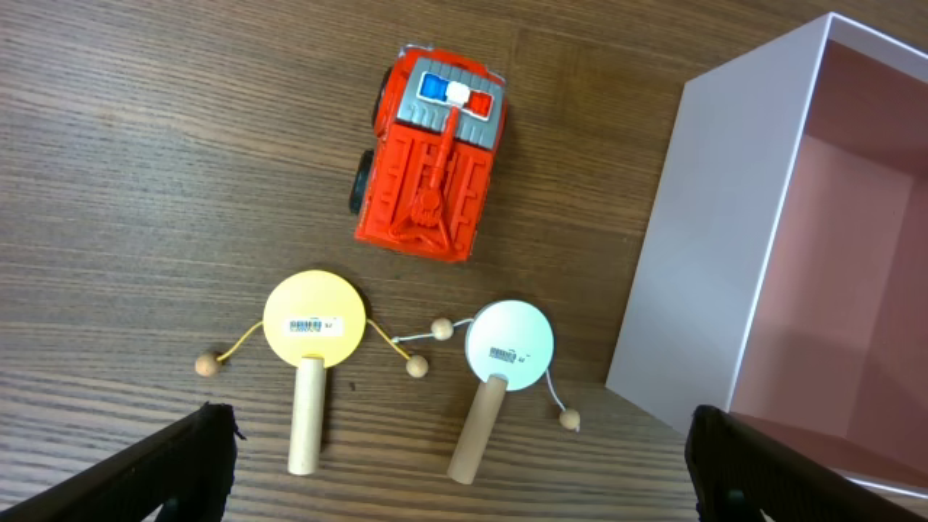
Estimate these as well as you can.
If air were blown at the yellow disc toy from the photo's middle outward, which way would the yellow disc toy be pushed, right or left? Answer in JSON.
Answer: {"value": "left"}
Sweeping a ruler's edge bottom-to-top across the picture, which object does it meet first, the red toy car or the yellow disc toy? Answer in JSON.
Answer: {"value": "the yellow disc toy"}
